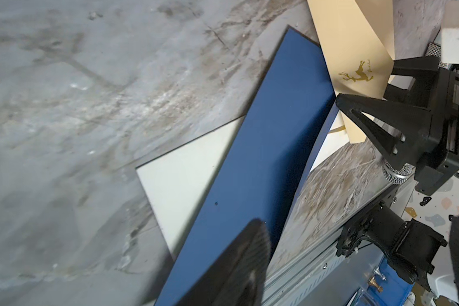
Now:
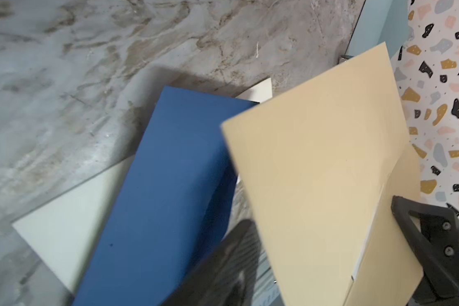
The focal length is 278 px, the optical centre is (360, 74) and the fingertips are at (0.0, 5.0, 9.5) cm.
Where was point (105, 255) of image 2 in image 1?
[206, 219]
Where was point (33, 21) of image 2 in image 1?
out of view
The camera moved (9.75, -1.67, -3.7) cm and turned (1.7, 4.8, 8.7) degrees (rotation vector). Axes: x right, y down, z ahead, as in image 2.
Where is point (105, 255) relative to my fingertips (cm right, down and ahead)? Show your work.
Same point in image 1: (206, 219)
Lens distortion: small
With the camera's turn undone = (206, 219) rotated by (-1.7, -4.8, -8.7) degrees = (198, 262)
Shift in x = 198 − 105 = 93 px
Pixels from centre = 198 − 360 = -162 px
Depth = (focal length × move right − pixels from centre × move ahead) / shift = (278 × 9.75 − (-162) × (-3.7)) / 93 = (2710.5 − 599.4) / 93 = 2111.1 / 93 = 22.7 cm
Right of the camera ≈ -21.0 cm
Down from the camera ≈ 13.9 cm
From the fingertips = (right, down, depth) − fingertips = (-21.0, 13.9, 22.7) − (0.0, 5.0, 9.5) = (-21.0, 8.9, 13.2) cm
Would the fingertips close on that exact spot? no
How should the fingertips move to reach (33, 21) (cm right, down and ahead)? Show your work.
Same point in image 1: out of view, so can't triangulate
Estimated depth ≈ 16.2 cm
Right of the camera = (x − centre x) × depth / focal length = (33 − 360) × 16.2 / 278 = -19.1 cm
Down from the camera = (y − centre y) × depth / focal length = (21 − 74) × 16.2 / 278 = -3.1 cm
From the fingertips = (right, down, depth) − fingertips = (-19.1, -3.1, 16.2) − (0.0, 5.0, 9.5) = (-19.1, -8.1, 6.7) cm
Would the fingertips close on that exact spot? no
